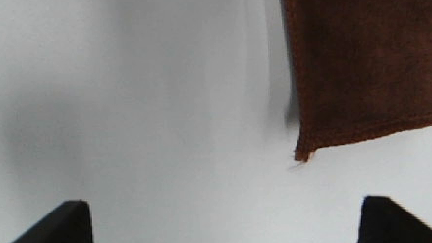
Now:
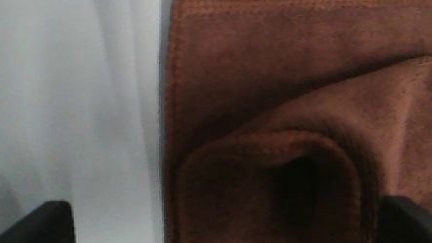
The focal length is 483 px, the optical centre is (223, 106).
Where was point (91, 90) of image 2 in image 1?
out of view
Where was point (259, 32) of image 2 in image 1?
out of view
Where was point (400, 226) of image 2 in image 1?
on the gripper
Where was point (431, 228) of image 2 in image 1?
on the gripper
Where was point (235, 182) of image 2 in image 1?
out of view
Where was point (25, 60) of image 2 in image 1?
out of view
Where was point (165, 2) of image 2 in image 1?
out of view
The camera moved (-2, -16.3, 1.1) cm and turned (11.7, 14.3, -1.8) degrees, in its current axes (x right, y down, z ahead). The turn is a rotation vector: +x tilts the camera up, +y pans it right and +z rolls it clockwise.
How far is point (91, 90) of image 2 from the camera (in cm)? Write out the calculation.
In image 1: out of view, so can't triangulate
Depth by eye ≈ 12.9 cm
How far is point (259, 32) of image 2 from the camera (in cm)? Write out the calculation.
In image 1: out of view, so can't triangulate
Depth by eye ≈ 14.8 cm
